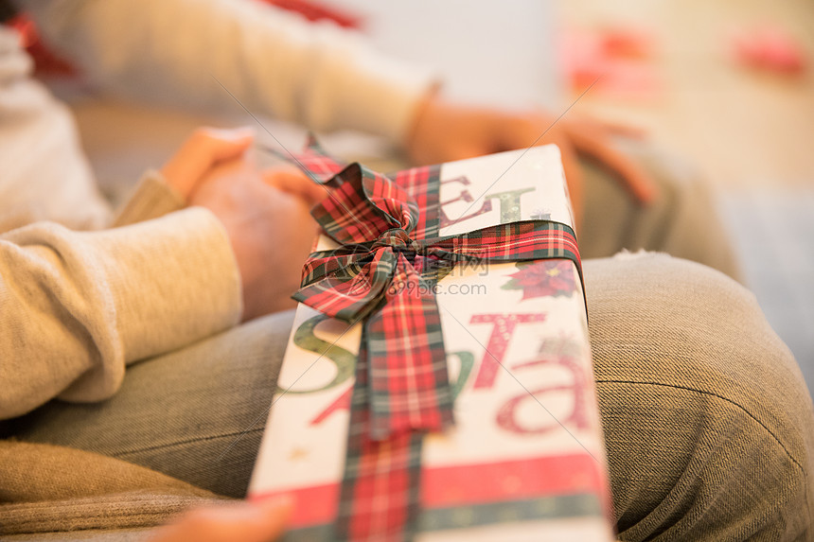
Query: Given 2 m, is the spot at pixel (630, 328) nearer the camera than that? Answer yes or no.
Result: yes
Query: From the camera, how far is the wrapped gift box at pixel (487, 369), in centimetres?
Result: 52 cm
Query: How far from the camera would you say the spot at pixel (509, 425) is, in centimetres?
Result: 50 cm
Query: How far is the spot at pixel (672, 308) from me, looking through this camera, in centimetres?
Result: 63 cm
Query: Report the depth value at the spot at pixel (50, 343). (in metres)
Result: 0.60 m
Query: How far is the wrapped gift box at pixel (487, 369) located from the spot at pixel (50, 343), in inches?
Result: 11 in
